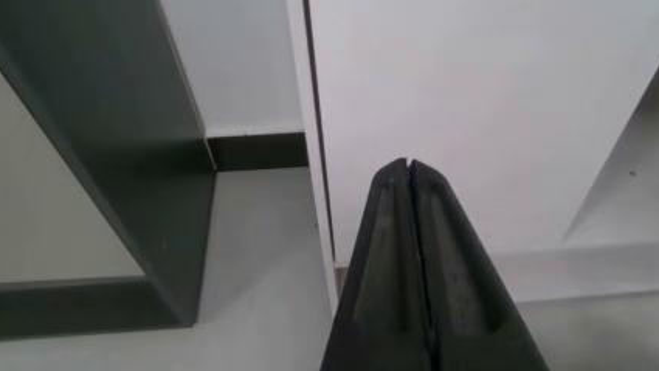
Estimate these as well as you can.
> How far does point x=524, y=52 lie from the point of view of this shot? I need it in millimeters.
Estimated at 310 millimeters.
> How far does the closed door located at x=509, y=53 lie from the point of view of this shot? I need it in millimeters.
Estimated at 311 millimeters.
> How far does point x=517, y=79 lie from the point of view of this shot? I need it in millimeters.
Estimated at 327 millimeters.
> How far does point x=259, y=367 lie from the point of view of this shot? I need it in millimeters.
Estimated at 591 millimeters.
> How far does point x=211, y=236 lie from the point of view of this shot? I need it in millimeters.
Estimated at 697 millimeters.
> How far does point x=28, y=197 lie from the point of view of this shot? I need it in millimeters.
Estimated at 408 millimeters.
